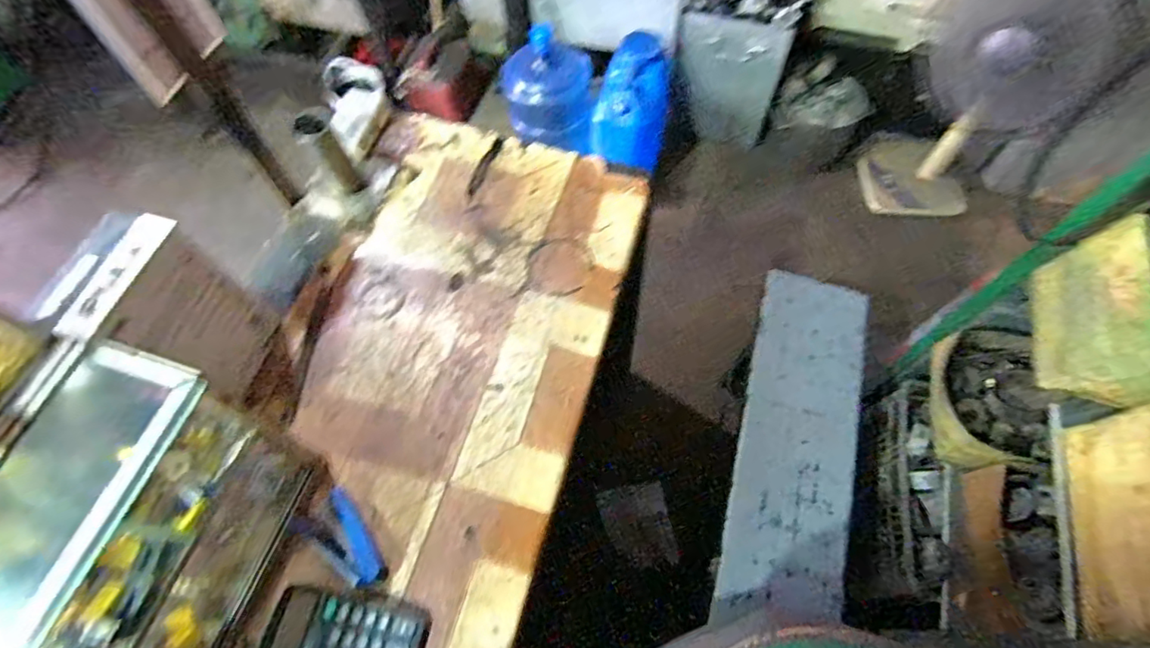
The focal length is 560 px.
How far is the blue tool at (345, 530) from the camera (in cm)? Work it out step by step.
Edge pixels: (321, 501), (384, 582)
Real size parallel to the image plane ≈ 11.1 cm
Size in the image = √((384 - 321)² + (582 - 501)²) = 103 px
Depth = focal length × real size / size in the image = 560 × 11.1 / 103 = 60.3 cm
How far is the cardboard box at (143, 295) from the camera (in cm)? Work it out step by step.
Edge pixels: (55, 275), (287, 362)
Real size parallel to the image plane ≈ 27.3 cm
Size in the image = √((287 - 55)² + (362 - 275)²) = 248 px
Depth = focal length × real size / size in the image = 560 × 27.3 / 248 = 61.6 cm
